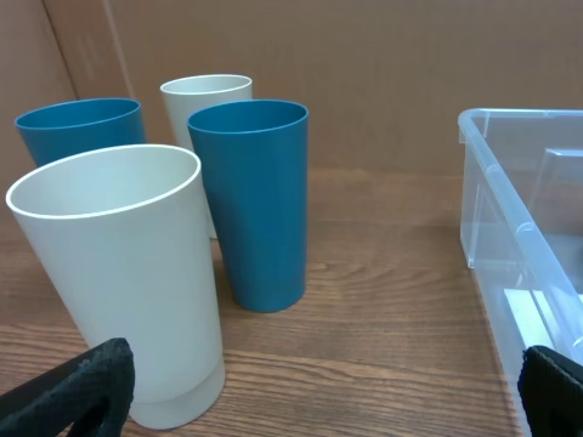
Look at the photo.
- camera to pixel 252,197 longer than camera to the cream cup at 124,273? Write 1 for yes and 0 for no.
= 1
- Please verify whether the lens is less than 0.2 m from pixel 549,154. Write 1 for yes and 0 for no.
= 0
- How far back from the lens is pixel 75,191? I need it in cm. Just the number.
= 24.1
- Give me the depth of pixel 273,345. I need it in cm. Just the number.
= 31.7
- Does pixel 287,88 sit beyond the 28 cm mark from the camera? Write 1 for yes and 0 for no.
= 1
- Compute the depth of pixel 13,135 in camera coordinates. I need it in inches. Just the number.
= 23.4
